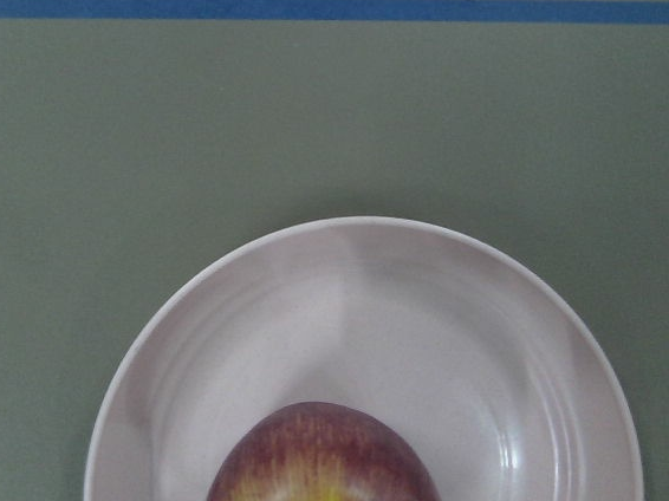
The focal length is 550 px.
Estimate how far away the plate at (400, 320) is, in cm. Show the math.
True size ≈ 17.7 cm
Edge pixels: (124, 358), (605, 358)
Apparent size = 605 − 124 = 481 px
Depth = focal length × true size ÷ apparent size = 550 × 17.7 ÷ 481 = 20.2 cm
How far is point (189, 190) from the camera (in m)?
0.231
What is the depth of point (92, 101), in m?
0.233
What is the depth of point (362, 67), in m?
0.235
